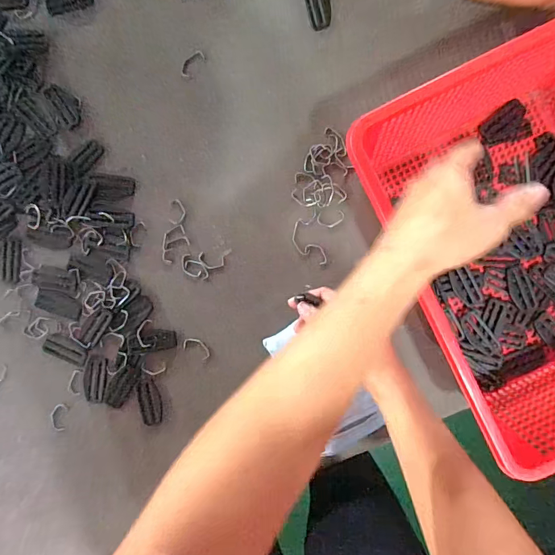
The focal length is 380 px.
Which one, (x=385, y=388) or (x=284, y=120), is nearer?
(x=385, y=388)

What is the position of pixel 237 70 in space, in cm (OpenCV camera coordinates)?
(-5.1, -26.2, 48.2)

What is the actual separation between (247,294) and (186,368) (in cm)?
12.3

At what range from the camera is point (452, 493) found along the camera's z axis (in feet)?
0.907

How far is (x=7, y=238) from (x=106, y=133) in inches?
7.26

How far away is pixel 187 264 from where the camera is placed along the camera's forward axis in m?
0.485

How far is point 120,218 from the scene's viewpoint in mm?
483

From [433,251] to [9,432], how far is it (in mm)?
548

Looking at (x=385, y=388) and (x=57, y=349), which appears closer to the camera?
(x=385, y=388)

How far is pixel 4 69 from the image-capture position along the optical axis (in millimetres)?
489

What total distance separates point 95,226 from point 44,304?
121 mm

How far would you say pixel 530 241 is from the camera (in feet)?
1.541

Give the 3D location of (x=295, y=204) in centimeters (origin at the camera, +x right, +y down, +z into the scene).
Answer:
(2.3, -9.2, 48.0)

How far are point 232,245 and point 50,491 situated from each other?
15.56 inches

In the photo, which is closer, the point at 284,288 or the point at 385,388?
the point at 385,388

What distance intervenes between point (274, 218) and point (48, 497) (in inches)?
18.23

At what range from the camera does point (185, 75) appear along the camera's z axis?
0.483m

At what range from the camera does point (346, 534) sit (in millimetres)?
484

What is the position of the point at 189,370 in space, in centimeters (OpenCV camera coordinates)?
(-11.4, 12.0, 48.8)

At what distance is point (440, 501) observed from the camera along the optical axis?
27.8 cm

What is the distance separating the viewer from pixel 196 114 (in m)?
0.484
